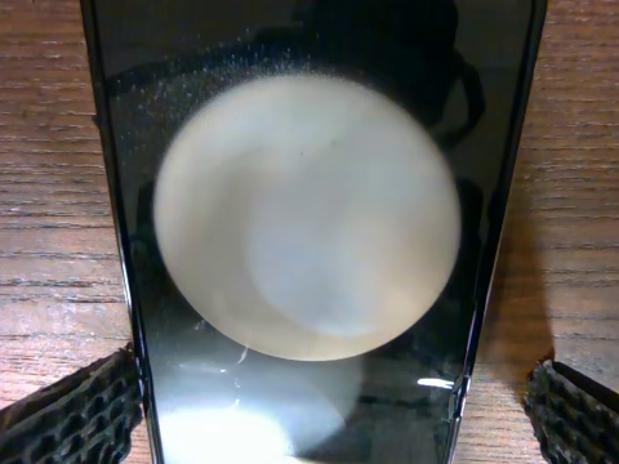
I'd like to know the distance between the spot at pixel (396, 30) and the spot at pixel (424, 90). Report lengths in cm. Round it. 1
Compared with the spot at pixel (8, 227), is the spot at pixel (396, 30) closer to the camera? Return a boolean. true
In three-dimensional space, how far apart are the spot at pixel (26, 164) and the spot at pixel (128, 266) (cm)? Round it. 3
depth of the spot at pixel (424, 90)
Report lengths in cm. Round it. 7
